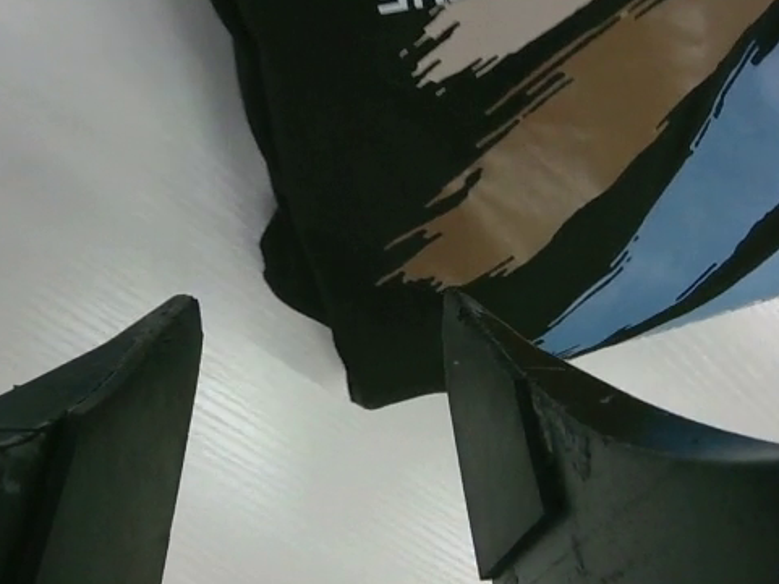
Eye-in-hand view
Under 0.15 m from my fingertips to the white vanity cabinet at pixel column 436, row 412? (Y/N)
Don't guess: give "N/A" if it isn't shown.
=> N/A
